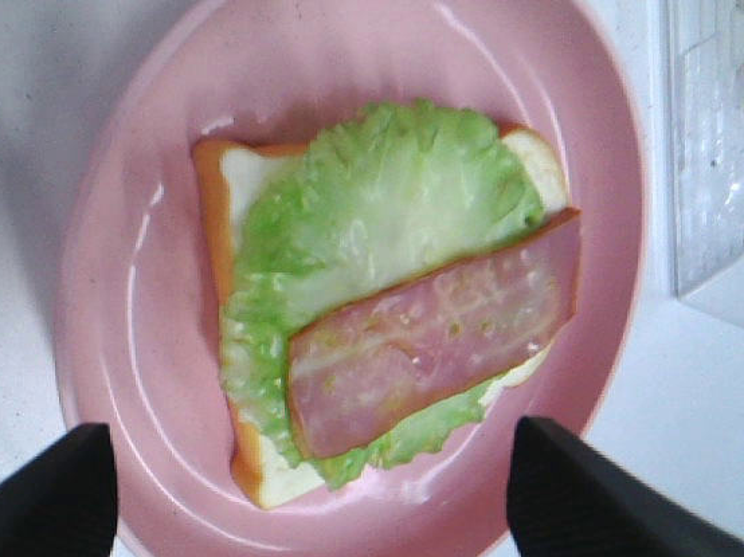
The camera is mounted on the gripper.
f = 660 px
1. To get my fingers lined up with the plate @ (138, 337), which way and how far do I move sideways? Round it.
Should be 5 centimeters left.
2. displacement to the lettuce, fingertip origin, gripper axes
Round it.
2 centimeters right, 3 centimeters up and 8 centimeters forward, relative to the hand.
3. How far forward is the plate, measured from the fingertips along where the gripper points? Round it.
That'd be 7 centimeters.
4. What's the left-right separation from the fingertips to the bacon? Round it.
Roughly 4 centimeters right.
